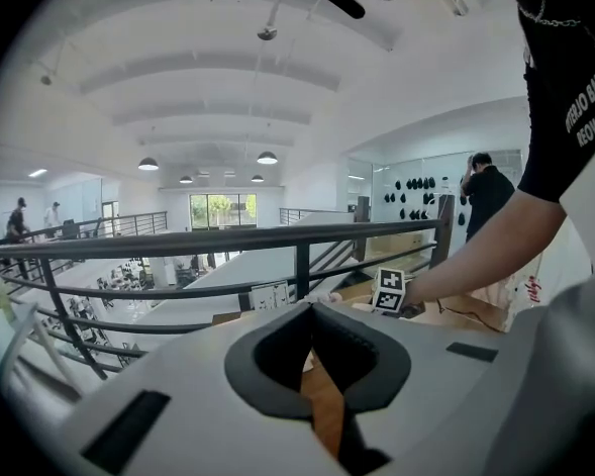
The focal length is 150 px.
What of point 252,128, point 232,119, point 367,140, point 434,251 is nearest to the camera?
point 434,251

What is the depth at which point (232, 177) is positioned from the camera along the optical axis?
5535 mm

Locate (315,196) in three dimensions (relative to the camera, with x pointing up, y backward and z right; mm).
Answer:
(1171, -4183, 507)

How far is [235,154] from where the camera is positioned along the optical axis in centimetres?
522.7

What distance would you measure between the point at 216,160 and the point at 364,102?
539.2 centimetres

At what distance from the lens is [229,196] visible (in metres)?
5.680

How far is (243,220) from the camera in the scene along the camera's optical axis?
241.11 inches

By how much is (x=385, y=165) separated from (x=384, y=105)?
2382 millimetres

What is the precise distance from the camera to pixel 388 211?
12.432 feet

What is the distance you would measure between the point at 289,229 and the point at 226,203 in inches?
234.68

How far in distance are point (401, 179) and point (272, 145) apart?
13.953 feet

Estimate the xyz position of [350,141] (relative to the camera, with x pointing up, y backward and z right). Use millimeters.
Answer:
(1754, -2389, 942)

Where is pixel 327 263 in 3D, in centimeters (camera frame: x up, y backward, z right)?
(-40.5, -238.0, 47.7)

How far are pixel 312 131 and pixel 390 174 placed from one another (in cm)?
246.1

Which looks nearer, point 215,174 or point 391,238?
point 391,238

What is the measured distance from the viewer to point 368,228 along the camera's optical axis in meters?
0.721

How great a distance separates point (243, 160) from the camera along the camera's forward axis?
5.461 meters

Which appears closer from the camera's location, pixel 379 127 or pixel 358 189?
pixel 379 127

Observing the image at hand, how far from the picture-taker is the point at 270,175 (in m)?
5.979

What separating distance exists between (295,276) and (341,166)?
3.345m

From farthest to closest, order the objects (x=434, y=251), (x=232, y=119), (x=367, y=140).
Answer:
(x=232, y=119)
(x=367, y=140)
(x=434, y=251)

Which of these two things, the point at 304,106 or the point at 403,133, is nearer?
the point at 403,133

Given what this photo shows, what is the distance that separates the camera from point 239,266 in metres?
1.965
